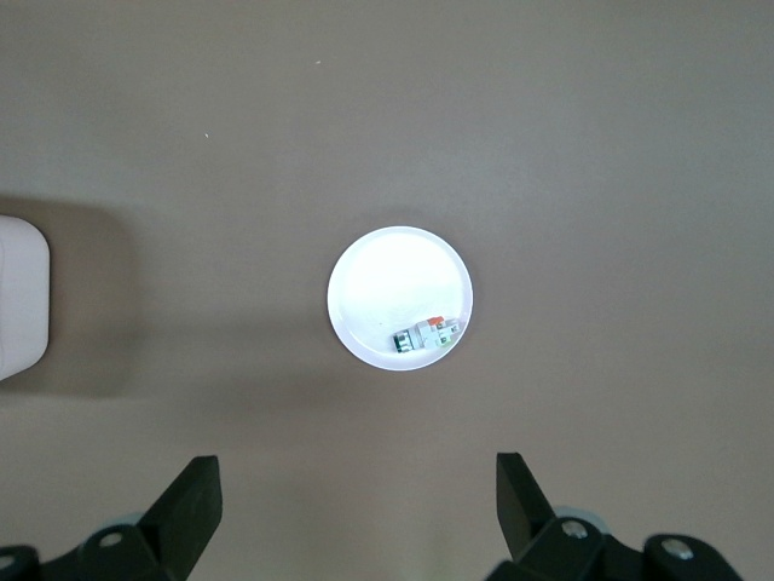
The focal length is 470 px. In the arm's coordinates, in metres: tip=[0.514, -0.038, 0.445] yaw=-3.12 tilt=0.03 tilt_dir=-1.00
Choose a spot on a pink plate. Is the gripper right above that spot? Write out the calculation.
Pink plate: pixel (387, 283)
Spot straight below the gripper: (383, 306)
Gap right in the picture: about 0.007 m
Gap up in the picture: about 0.029 m
Picture right, in the arm's axes = (cos(yaw), sin(yaw)) = (cos(-3.12), sin(-3.12)) = (-1.000, -0.022)
Picture up, in the arm's axes = (-sin(yaw), cos(yaw)) = (0.022, -1.000)
Move = gap right * picture right + gap up * picture up = 0.007 * (-1.000, -0.022) + 0.029 * (0.022, -1.000) = (-0.006, -0.029) m
Target = tip + move = (0.514, -0.038) + (-0.006, -0.029) = (0.508, -0.067) m
Distance to move = sqrt((-0.006)^2 + (-0.029)^2) = 0.030 m
Lined up (within 0.02 m)? 0.030 >= 0.02, so no
